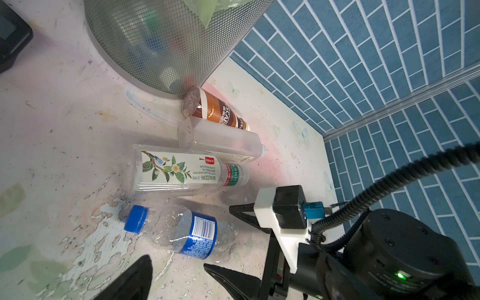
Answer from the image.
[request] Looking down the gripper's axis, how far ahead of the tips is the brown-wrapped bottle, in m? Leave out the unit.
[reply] 0.249
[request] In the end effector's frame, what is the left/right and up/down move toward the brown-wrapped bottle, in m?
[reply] left: 0.052 and up: 0.040
